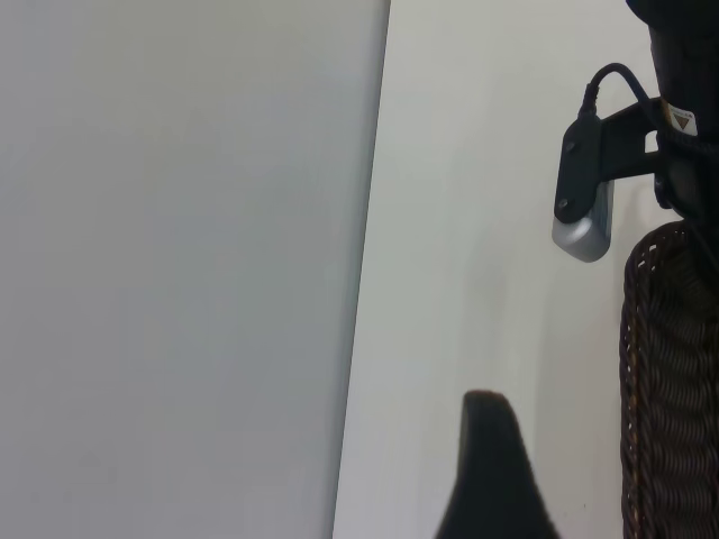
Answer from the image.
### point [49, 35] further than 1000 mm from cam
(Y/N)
N

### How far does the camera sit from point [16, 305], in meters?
0.529 m

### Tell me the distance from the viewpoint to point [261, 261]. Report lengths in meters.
0.698 m

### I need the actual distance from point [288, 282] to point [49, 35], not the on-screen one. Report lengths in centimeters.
31.3 cm

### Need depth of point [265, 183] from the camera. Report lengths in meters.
0.701 m

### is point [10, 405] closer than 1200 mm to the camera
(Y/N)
Y

